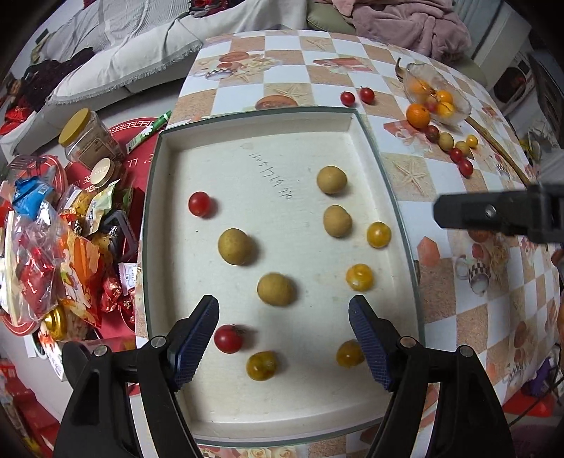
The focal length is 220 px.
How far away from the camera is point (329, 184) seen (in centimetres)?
17.8

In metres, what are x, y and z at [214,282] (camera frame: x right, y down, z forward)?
(-0.058, 0.034, 0.173)

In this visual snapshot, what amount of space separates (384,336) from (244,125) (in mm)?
214

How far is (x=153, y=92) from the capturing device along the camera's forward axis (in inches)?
37.51

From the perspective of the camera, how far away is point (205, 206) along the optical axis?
0.176 metres

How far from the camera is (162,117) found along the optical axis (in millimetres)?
441

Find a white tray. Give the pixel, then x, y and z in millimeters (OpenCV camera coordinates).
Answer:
[268,140], at (-17, -106, 213)

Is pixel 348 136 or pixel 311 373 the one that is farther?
pixel 348 136

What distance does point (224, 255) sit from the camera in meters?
0.158

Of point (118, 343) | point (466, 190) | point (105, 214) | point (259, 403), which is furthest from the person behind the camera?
point (105, 214)

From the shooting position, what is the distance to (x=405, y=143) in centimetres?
22.5

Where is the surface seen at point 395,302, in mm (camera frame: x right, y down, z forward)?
(100, 56, 172)

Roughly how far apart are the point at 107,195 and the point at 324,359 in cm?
44.1

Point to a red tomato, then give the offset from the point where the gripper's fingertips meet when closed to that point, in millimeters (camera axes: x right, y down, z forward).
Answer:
(228, 338), offset (-39, 35, 11)

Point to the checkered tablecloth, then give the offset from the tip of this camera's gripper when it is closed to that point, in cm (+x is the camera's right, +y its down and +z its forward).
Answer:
(458, 317), offset (19.0, 4.9, 3.8)

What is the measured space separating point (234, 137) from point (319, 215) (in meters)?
0.123

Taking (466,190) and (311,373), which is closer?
(311,373)

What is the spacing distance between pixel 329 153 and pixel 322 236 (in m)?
0.091

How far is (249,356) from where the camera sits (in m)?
0.158

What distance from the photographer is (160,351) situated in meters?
0.065
